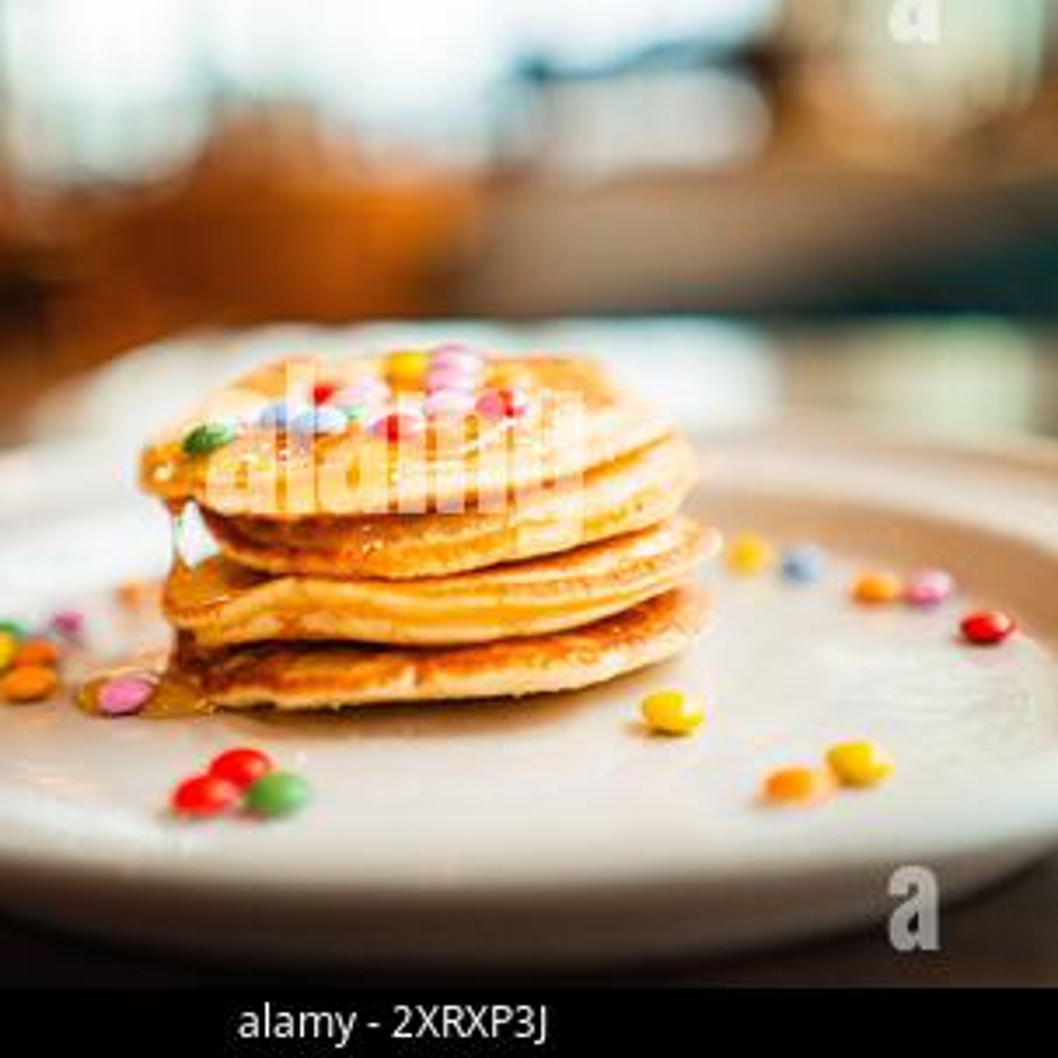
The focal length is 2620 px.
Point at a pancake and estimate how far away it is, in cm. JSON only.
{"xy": [438, 598], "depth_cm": 51.0}
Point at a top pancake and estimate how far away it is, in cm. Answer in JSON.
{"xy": [410, 462], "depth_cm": 51.4}
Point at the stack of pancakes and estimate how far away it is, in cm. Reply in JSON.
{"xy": [424, 535], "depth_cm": 51.5}
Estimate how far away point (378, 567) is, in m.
0.51
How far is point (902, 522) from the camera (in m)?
0.61
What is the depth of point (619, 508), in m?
0.53
